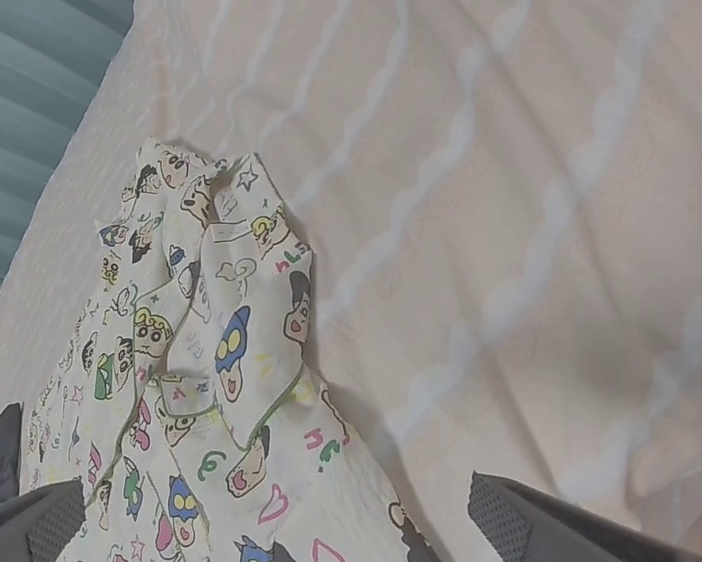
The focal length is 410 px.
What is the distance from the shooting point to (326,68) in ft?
0.975

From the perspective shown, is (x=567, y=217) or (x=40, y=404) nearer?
(x=567, y=217)

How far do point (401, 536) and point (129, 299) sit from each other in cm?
34.4

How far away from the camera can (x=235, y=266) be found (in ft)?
0.918

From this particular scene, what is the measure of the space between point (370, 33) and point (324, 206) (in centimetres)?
13.3

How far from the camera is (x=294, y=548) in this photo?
182 mm

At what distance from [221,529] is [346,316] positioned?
0.471 ft

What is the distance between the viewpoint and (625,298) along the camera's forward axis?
0.153 m

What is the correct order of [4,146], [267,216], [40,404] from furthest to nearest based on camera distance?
[4,146], [40,404], [267,216]

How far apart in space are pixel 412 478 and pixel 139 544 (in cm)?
24.4

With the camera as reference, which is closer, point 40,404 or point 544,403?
point 544,403

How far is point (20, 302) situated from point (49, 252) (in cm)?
23.8

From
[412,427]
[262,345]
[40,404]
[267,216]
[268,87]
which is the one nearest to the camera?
[412,427]

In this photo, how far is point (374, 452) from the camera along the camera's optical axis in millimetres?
197

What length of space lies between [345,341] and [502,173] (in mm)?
117

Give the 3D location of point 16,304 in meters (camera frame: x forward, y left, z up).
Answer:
(0.895, 0.911, -0.067)

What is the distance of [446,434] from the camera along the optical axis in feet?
0.589

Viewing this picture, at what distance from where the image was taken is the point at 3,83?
1073 millimetres

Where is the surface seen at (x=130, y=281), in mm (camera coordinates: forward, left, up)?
(390, 229, -1)

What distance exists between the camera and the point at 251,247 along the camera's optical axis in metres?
0.280

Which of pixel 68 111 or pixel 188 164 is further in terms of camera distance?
pixel 68 111

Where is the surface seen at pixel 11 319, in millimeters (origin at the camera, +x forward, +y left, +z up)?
(889, 925, -111)

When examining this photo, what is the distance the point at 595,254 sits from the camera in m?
0.163
